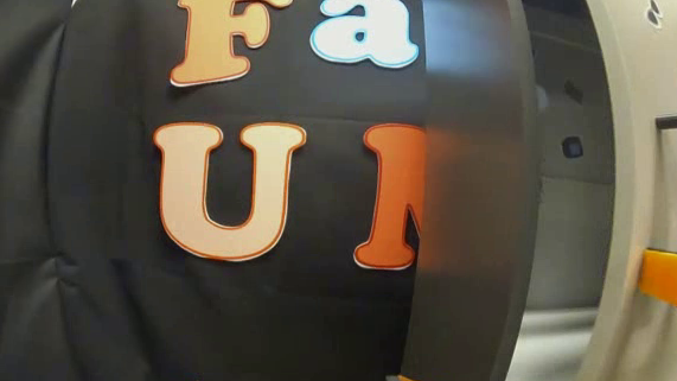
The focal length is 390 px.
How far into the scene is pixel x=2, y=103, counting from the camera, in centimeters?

56.4 centimeters

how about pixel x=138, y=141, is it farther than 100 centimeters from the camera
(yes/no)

no

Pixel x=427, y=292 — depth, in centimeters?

50.4 centimeters

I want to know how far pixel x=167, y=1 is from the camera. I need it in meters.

0.775 meters

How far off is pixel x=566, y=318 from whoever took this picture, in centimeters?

47.2 centimeters

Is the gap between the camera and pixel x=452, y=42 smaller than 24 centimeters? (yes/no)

no

